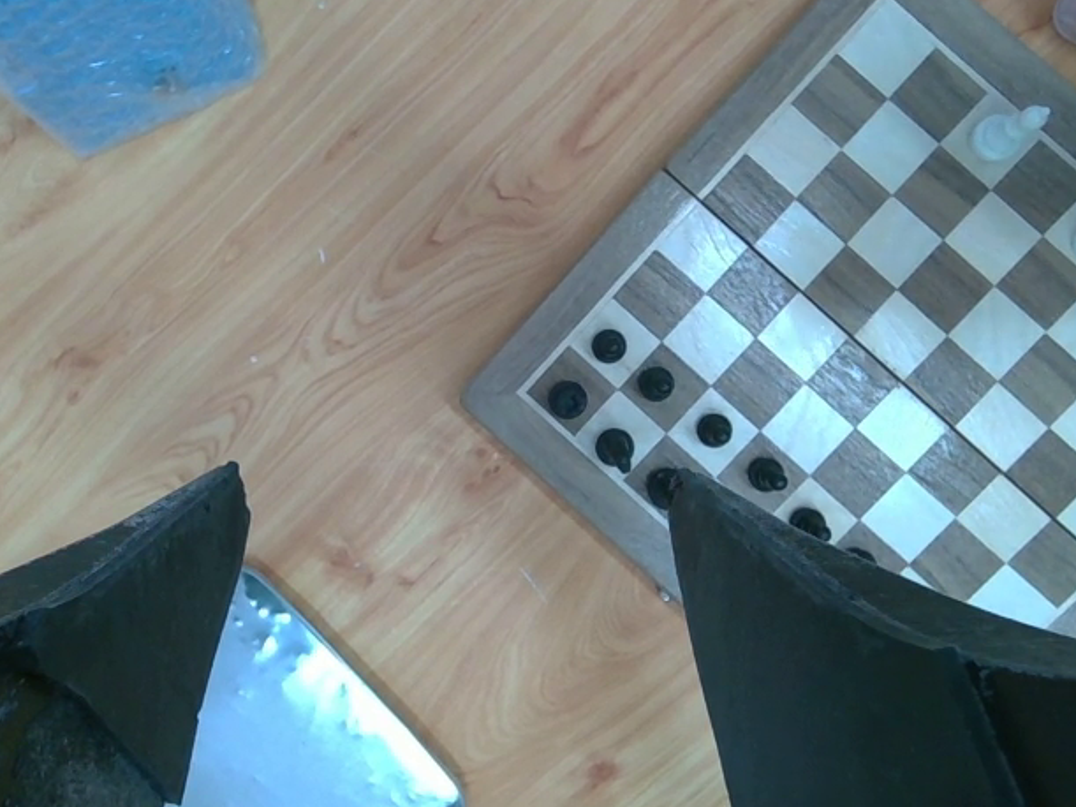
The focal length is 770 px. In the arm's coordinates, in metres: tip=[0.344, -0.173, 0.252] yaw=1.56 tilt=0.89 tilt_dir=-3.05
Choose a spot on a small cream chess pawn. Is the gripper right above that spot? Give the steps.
Small cream chess pawn: pixel (1002, 134)
Going straight down, the gripper lands at: (512, 430)
Offset right in the image ≈ 0.211 m
Offset up in the image ≈ 0.132 m
Image right, in the arm's axes = (cos(yaw), sin(yaw)) = (cos(1.56), sin(1.56)) = (0.011, 1.000)
Image up, in the arm's axes = (-sin(yaw), cos(yaw)) = (-1.000, 0.011)
Move = offset right · image right + offset up · image up = 0.211 · (0.011, 1.000) + 0.132 · (-1.000, 0.011) = (-0.130, 0.212) m
Target = tip + move = (0.344, -0.173) + (-0.130, 0.212) = (0.214, 0.039) m
Length of the move = √((-0.130)² + 0.212²) = 0.249 m
Lined up (within 0.02 m)? 0.249 ≥ 0.02, so no
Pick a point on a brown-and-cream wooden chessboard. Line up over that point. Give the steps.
Brown-and-cream wooden chessboard: pixel (847, 293)
Going straight down, the gripper lands at: (512, 430)
Offset right in the image ≈ 0.151 m
Offset up in the image ≈ 0.066 m
Image right, in the arm's axes = (cos(yaw), sin(yaw)) = (cos(1.56), sin(1.56)) = (0.011, 1.000)
Image up, in the arm's axes = (-sin(yaw), cos(yaw)) = (-1.000, 0.011)
Move = offset right · image right + offset up · image up = 0.151 · (0.011, 1.000) + 0.066 · (-1.000, 0.011) = (-0.064, 0.152) m
Target = tip + move = (0.344, -0.173) + (-0.064, 0.152) = (0.280, -0.021) m
Length of the move = √((-0.064)² + 0.152²) = 0.165 m
Lined up already (within 0.02 m)? 0.165 ≥ 0.02, so no
